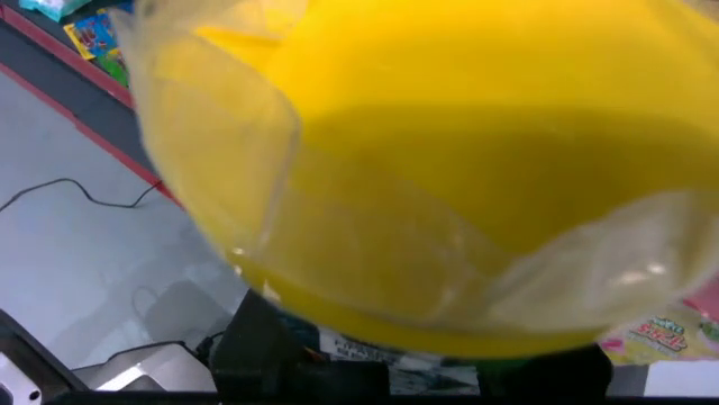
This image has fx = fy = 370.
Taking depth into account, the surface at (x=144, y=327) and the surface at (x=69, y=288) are 281 millimetres apart.
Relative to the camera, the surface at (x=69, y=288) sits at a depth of 1171 millimetres.
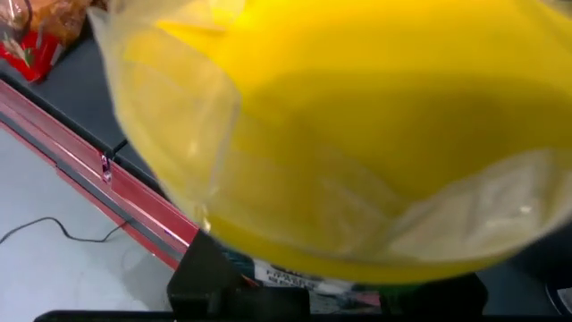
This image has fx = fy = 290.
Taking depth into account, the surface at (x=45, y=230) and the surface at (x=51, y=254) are 111 millimetres apart.
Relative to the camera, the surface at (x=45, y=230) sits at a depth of 1209 millimetres.
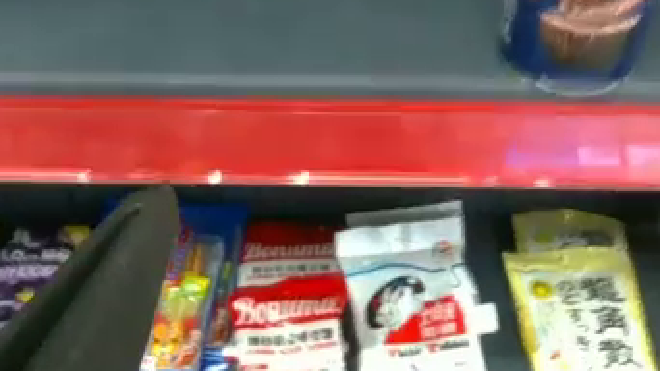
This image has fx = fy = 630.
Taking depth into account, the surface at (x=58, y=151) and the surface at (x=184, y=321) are 392 millimetres apart.
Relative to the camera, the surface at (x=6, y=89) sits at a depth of 302 millimetres.
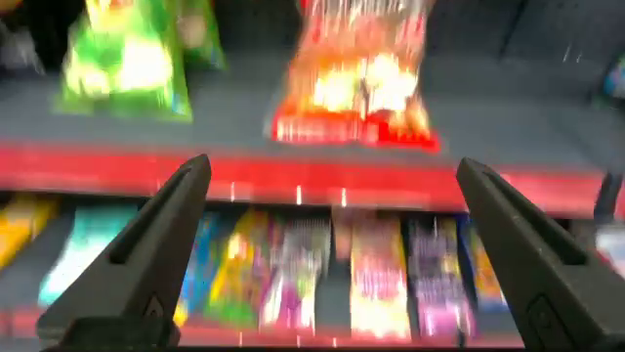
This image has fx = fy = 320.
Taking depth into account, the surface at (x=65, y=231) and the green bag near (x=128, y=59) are 610 millimetres apart.
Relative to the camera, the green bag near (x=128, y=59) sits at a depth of 356 millimetres.
